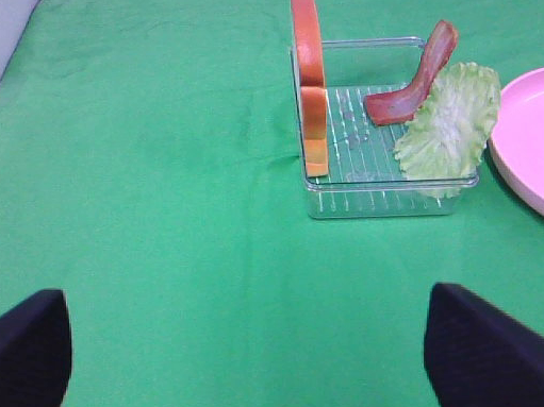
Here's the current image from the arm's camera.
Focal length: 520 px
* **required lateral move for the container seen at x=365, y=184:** right
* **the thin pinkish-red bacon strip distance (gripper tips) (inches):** 17.3
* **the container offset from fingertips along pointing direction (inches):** 10.9
